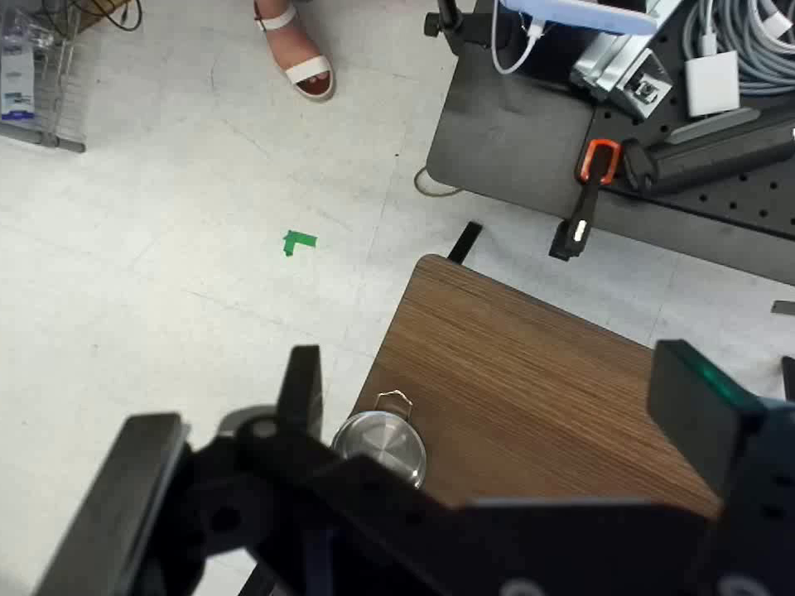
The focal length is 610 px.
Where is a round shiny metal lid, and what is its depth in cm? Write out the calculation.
Position in the image: (376, 435)
Edge pixels: (343, 424), (425, 459)
Size in pixels = √((425 - 343)² + (459 - 424)²) = 89 px
Physical size ≈ 9.5 cm
Distance = focal length × physical size / size in pixels = 610 × 9.5 / 89 = 65.1 cm
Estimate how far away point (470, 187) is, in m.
0.614
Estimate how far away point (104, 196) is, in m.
1.587
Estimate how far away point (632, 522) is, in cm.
9.7
